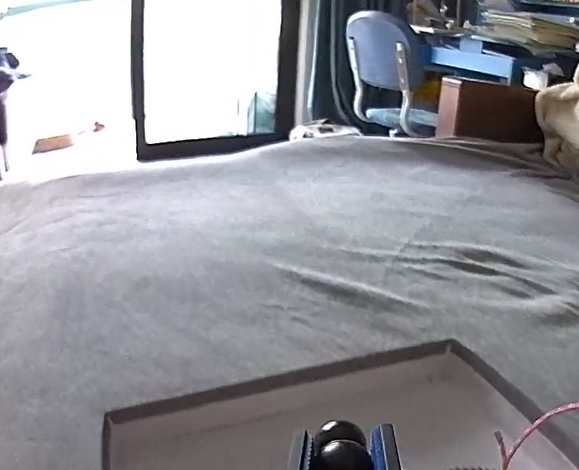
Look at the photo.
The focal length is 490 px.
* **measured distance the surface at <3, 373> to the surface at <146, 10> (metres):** 2.470
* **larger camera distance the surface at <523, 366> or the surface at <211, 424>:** surface at <523, 366>
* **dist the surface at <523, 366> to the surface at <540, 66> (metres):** 1.218
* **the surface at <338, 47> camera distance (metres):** 2.268
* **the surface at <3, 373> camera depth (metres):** 0.379
